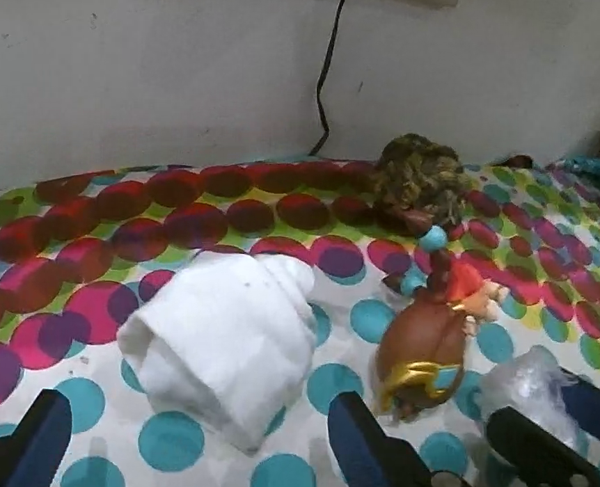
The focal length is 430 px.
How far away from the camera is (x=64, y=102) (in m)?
0.201

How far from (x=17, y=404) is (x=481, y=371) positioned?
20.8cm

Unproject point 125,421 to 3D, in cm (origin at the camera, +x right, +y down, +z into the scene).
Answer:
(-6.4, 6.8, 14.2)

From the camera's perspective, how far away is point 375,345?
18.9 centimetres

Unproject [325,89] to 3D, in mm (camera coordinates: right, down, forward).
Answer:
(19, -93, 249)

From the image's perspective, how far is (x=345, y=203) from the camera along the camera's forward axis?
253mm

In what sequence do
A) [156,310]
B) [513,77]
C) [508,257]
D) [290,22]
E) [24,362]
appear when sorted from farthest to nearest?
[513,77] → [508,257] → [290,22] → [24,362] → [156,310]

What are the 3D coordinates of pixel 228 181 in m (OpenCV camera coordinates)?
(-0.041, -0.037, 0.249)

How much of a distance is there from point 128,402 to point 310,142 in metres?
0.194

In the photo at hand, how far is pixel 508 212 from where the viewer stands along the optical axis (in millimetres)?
284

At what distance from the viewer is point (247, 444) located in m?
0.137

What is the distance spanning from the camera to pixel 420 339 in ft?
0.492

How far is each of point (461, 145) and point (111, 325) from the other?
10.92 inches

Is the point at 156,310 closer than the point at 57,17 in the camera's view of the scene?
Yes

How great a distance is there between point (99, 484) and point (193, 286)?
8.1 centimetres

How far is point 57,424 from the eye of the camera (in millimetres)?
89

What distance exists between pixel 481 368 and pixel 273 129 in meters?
0.180

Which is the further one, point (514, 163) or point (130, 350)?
point (514, 163)

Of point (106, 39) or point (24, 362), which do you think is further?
point (106, 39)

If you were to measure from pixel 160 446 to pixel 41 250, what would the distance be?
0.120 meters

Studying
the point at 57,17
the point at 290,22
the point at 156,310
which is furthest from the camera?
the point at 290,22

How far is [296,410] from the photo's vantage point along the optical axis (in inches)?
6.31

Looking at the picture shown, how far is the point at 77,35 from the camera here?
7.01 inches
